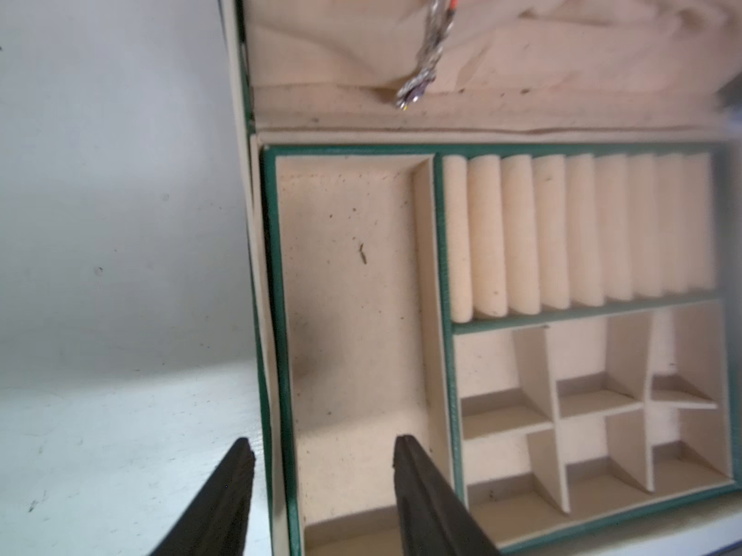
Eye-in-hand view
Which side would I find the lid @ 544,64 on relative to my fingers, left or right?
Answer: The lid @ 544,64? right.
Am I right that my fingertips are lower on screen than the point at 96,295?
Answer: Yes.
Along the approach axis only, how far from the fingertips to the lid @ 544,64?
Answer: 3.1 inches along the approach axis.
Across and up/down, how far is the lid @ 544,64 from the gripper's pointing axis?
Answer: You'd move 3.3 inches to the right and 4.0 inches up.
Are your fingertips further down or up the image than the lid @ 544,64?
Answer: The fingertips are further down in the image.
